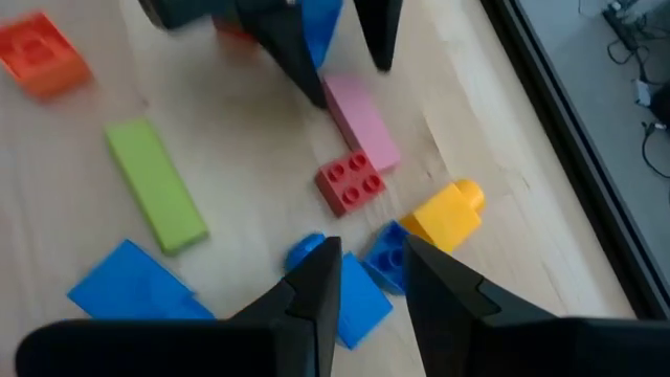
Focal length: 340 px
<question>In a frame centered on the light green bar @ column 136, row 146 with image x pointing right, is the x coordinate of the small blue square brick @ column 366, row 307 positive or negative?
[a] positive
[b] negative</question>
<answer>a</answer>
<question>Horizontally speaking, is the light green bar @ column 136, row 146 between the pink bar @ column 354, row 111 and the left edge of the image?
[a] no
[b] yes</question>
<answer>b</answer>
